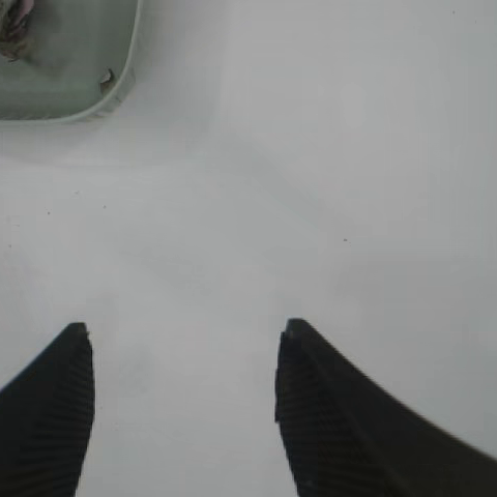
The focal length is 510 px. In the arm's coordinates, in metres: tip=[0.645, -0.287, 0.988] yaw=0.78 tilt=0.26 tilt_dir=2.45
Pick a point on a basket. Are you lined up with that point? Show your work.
Basket: pixel (85, 38)
Going straight down, the gripper lands at: (184, 218)
Offset right in the picture ≈ -0.059 m
Offset up in the picture ≈ 0.106 m
Picture right, in the arm's axes = (cos(yaw), sin(yaw)) = (cos(0.78), sin(0.78)) = (0.711, 0.703)
Picture up, in the arm's axes = (-sin(yaw), cos(yaw)) = (-0.703, 0.711)
Move = offset right · picture right + offset up · picture up = -0.059 · (0.711, 0.703) + 0.106 · (-0.703, 0.711) = (-0.116, 0.034) m
Target = tip + move = (0.645, -0.287) + (-0.116, 0.034) = (0.529, -0.253) m
Length of the move = √((-0.116)² + 0.034²) = 0.121 m
Lined up (within 0.02 m)? 0.121 ≥ 0.02, so no
